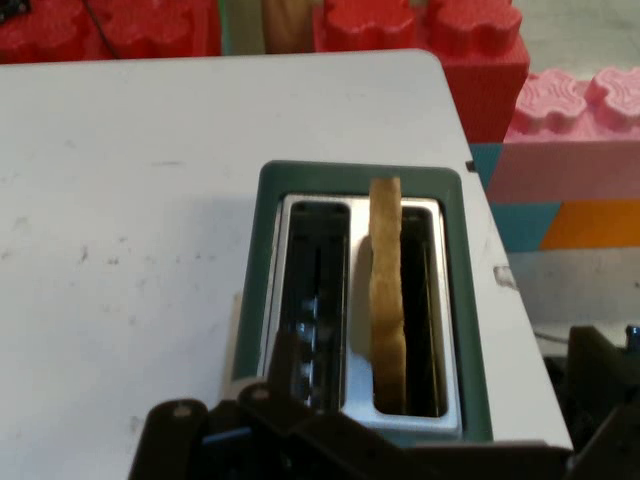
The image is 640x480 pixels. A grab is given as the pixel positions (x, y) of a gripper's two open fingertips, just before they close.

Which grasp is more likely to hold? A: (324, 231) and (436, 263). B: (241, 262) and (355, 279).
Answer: A

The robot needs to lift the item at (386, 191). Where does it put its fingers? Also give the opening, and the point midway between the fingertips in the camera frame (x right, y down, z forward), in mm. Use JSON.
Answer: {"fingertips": [[344, 268], [416, 269]], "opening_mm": 37, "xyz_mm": [30, 15, 307]}

